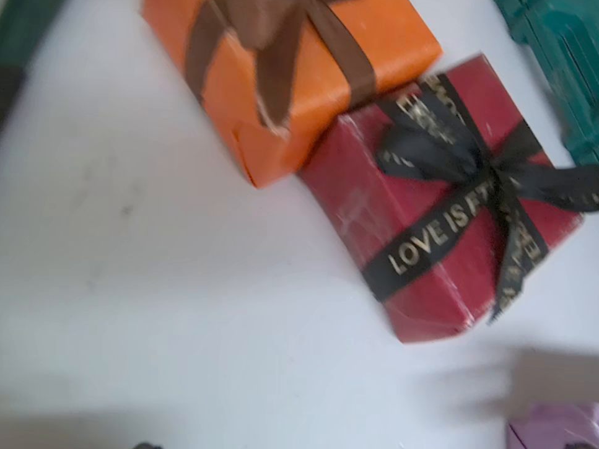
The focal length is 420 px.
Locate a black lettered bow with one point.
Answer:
(485, 168)

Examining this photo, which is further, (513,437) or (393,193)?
(513,437)

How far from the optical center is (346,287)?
10.97 inches

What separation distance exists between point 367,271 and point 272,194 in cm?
8.1

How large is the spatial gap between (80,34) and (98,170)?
0.089 meters

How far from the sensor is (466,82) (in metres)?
0.259

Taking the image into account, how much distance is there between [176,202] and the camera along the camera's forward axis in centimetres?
27.1

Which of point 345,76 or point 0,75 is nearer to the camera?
point 345,76

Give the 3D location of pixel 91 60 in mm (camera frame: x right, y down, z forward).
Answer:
(-127, -97, 287)

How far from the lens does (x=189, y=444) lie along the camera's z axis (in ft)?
0.760

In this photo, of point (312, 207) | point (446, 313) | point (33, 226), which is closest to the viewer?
point (446, 313)

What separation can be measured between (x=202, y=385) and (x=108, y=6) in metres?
0.239

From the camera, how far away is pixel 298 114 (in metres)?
0.219

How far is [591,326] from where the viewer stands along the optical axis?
31.7 centimetres

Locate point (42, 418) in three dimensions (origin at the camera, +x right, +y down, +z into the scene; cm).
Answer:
(-12.2, 8.9, 22.3)

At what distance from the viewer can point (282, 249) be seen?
276 mm

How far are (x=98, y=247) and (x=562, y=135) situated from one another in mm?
404

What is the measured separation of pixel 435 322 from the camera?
0.726ft
